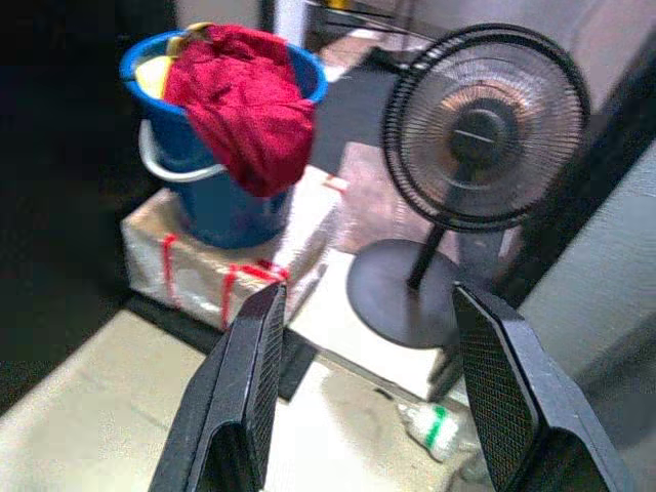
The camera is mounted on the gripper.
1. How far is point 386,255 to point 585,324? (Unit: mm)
Approximately 591 mm.
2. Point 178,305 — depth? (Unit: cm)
It's about 84.7 cm away.
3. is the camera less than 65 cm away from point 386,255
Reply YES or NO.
NO
